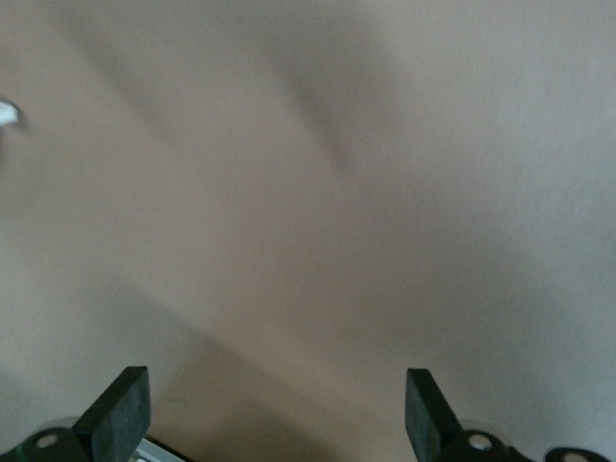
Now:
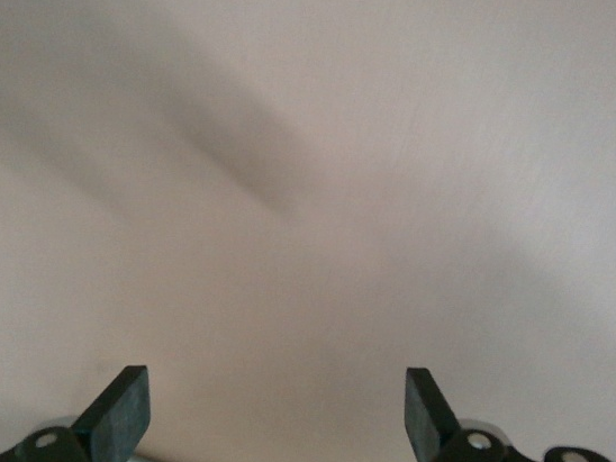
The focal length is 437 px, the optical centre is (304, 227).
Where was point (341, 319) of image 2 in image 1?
[365, 423]
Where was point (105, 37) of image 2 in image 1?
[224, 208]
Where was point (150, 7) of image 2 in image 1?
[264, 197]
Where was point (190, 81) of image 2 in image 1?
[284, 251]
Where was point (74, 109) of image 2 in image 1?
[189, 246]
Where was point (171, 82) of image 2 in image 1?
[269, 248]
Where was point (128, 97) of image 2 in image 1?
[233, 249]
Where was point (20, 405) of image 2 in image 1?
hidden
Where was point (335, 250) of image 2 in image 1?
[372, 381]
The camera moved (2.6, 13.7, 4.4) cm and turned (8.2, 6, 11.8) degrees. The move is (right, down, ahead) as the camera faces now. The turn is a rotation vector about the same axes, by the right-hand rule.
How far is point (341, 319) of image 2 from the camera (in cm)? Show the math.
Same point in image 1: (365, 423)
Lens distortion: small
Without the rotation = (365, 423) rotated by (-8.2, -6, -11.8) degrees = (370, 486)
Disparity in y = 486 - 319 = 167 px
Pixels from centre = 486 - 227 = 259 px
Depth = (focal length · move down - pixels from centre · move ahead) / disparity = (437 · 13.7 - 259 · 4.4) / 167 = (5986.9 - 1139.6) / 167 = 4847.3 / 167 = 29.0 cm
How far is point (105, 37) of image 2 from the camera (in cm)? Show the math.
Same point in image 1: (224, 208)
Lens distortion: small
Without the rotation = (224, 208) rotated by (-8.2, -6, -11.8) degrees = (179, 293)
Disparity in y = 293 - 37 = 256 px
Pixels from centre = 293 - 227 = 66 px
Depth = (focal length · move down - pixels from centre · move ahead) / disparity = (437 · 13.7 - 66 · 4.4) / 256 = (5986.9 - 290.4) / 256 = 5696.5 / 256 = 22.3 cm
